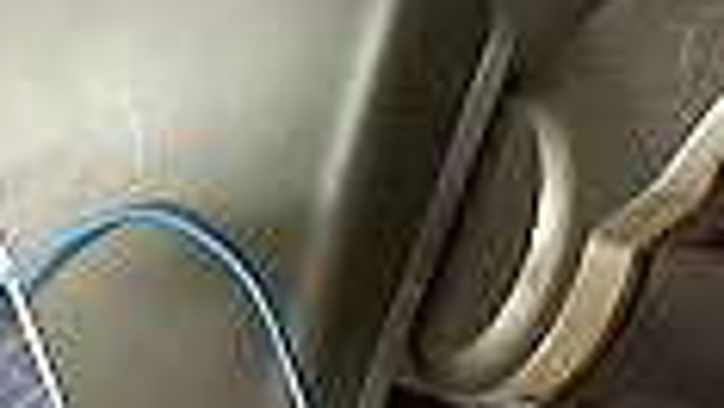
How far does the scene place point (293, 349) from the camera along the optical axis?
23.0 centimetres

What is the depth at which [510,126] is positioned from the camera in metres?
0.197

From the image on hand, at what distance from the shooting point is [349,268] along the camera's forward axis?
22.6 cm

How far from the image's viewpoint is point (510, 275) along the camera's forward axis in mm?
177

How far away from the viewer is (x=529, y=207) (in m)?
0.177

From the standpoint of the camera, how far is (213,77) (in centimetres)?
21.5

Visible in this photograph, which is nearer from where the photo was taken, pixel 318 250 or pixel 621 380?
pixel 621 380

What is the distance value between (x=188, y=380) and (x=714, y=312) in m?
0.190

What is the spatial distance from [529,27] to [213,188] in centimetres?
17.5

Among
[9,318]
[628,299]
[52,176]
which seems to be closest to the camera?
[628,299]

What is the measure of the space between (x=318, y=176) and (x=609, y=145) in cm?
11.1

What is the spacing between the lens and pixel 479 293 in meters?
0.188

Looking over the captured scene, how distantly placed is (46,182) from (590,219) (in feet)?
0.608

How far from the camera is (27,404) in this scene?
51.9cm

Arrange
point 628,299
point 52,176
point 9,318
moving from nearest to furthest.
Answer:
point 628,299 < point 52,176 < point 9,318

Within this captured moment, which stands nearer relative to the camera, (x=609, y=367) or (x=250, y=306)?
(x=609, y=367)

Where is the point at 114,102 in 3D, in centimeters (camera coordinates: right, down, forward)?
(-9.2, -3.8, 20.5)

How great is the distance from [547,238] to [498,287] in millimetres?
24

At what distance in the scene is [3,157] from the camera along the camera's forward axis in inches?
7.67

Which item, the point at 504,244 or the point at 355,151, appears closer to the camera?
the point at 504,244

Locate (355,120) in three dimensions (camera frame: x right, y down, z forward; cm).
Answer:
(-0.3, -3.4, 22.8)

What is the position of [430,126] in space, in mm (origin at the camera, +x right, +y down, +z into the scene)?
(26, -29, 213)

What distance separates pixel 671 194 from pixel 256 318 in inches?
6.12
